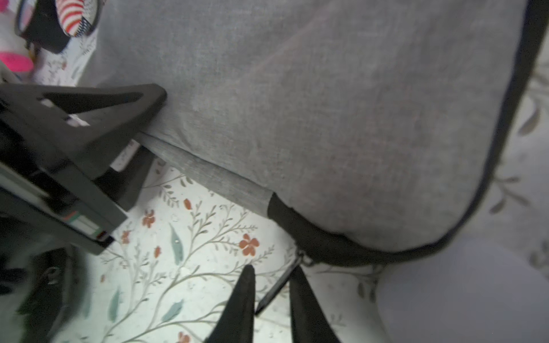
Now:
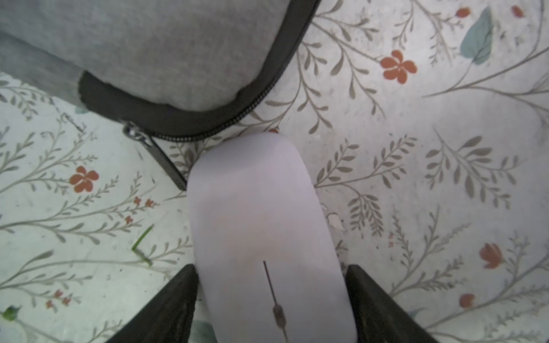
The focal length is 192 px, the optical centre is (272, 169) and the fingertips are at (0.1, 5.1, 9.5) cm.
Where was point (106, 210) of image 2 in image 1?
[266, 274]
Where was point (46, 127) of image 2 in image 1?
[222, 202]
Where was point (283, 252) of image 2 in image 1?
out of view
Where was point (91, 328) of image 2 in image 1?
out of view
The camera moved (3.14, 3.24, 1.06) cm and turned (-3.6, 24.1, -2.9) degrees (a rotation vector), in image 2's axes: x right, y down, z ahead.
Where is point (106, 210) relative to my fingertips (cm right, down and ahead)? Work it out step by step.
Same point in image 1: (266, 274)
Lens distortion: small
With the camera's turn undone = (266, 274) rotated by (3.6, -24.1, 2.9) degrees = (175, 267)
Disparity in x = 175 - 106 = 69 px
Pixels from centre = 175 - 272 = -97 px
Depth = (focal length * move right - pixels from centre * move ahead) / disparity = (192 * 3.14 - (-97) * 1.06) / 69 = (602.88 - (-102.82)) / 69 = 705.7 / 69 = 10.2 cm
Right of the camera ~ -8.8 cm
Down from the camera ~ 2.0 cm
From the fingertips = (right, down, depth) - fingertips = (-8.8, 2.0, 10.2) - (0.1, 5.1, 9.5) = (-8.9, -3.1, 0.7) cm
Between the fingers? no
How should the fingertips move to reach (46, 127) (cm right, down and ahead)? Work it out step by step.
Same point in image 1: (222, 202)
Lens distortion: small
With the camera's turn undone = (222, 202) rotated by (3.6, -24.1, 2.9) degrees = (117, 190)
Disparity in x = 117 - 46 = 71 px
Pixels from centre = 117 - 272 = -155 px
Depth = (focal length * move right - pixels from centre * move ahead) / disparity = (192 * 3.14 - (-155) * 1.06) / 71 = (602.88 - (-164.3)) / 71 = 767.18 / 71 = 10.8 cm
Right of the camera ~ -12.7 cm
Down from the camera ~ -2.2 cm
From the fingertips = (right, down, depth) - fingertips = (-12.7, -2.2, 10.8) - (0.1, 5.1, 9.5) = (-12.8, -7.3, 1.3) cm
Between the fingers? no
